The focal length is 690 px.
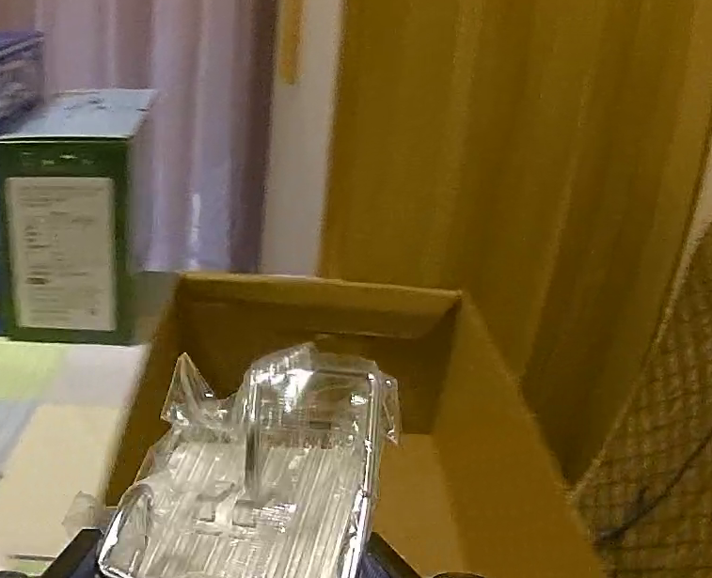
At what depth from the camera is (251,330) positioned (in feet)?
1.70

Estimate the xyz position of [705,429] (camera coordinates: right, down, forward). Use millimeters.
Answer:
(410, 144, 728)

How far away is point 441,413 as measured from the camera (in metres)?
0.55

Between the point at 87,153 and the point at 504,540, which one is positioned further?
the point at 87,153

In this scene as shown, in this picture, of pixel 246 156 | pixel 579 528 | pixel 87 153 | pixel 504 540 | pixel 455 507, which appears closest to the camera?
pixel 579 528

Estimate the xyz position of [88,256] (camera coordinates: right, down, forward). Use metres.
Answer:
(-0.235, -0.033, 0.593)

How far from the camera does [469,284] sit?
2.866 ft

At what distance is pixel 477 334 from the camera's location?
47.9 cm

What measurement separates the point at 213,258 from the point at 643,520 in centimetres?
114.2

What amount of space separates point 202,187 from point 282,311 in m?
1.11

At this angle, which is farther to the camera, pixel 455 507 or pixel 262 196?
pixel 262 196

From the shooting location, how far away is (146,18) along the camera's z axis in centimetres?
139.6

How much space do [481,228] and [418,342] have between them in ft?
1.15

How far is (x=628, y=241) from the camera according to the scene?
0.89 metres

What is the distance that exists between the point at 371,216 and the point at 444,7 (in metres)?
0.26

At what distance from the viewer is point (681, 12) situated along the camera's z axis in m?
0.77

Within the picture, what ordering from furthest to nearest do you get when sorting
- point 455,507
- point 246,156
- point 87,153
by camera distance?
point 246,156
point 87,153
point 455,507

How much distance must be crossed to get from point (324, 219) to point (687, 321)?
456mm

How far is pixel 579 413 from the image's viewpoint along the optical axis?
99.4cm

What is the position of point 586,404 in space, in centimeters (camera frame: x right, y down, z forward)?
(34.4, 15.9, 98.7)

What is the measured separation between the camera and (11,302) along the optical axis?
1.962 ft

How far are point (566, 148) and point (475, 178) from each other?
0.407 feet

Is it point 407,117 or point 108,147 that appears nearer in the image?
point 108,147
